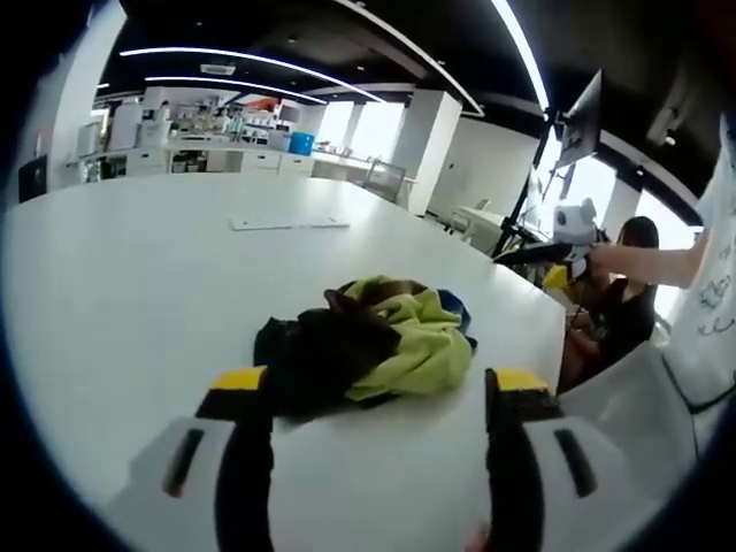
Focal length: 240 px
Tell me if pixel x=282, y=79 is nearer to the camera than 2.4 m. (Y/N) Answer: N
Between pixel x=470, y=125 and pixel x=339, y=165, how far is it? Answer: 3.34 m
Please tell me the depth of pixel x=339, y=165 as seen from the camera. Answer: 2.88 m
Estimate the distance between the camera and pixel x=372, y=127. Answer: 5.30 m
How do pixel x=482, y=105 and pixel x=457, y=423 compare, which is closer to the camera? Answer: Pixel x=457, y=423
